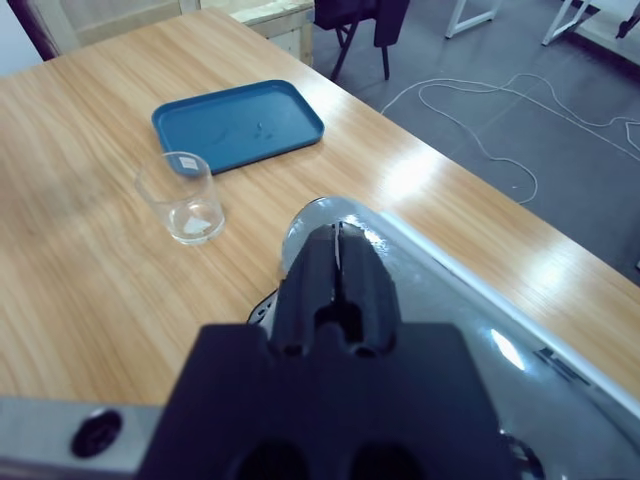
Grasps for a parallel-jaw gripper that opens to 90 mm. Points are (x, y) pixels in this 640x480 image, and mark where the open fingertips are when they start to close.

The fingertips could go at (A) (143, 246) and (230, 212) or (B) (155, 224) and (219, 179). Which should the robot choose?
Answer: B

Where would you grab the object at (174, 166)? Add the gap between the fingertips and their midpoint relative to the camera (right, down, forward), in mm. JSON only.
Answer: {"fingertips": [[138, 207], [220, 178]], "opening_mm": 90, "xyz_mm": [-163, -68, 329]}

